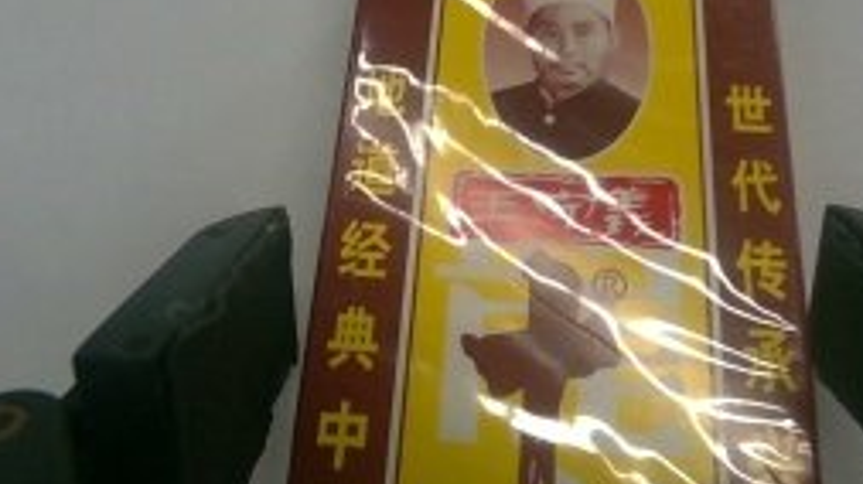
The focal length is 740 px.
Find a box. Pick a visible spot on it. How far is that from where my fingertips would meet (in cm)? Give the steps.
Where the fingertips would meet: pixel (548, 253), depth ≈ 11.2 cm
Box: pixel (554, 465), depth ≈ 7.6 cm
Forward = object depth - fingertip depth = 7.6 - 11.2 = -3.6 cm
Right of the fingertips ≈ -0.2 cm
Down from the fingertips ≈ 2.0 cm
Distance = √(forward² + right² + down²) = √((-3.6)² + (-0.2)² + 2.0²) = 4.1 cm
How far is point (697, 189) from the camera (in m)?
0.101
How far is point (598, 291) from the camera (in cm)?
9.7
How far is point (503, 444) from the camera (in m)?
0.078
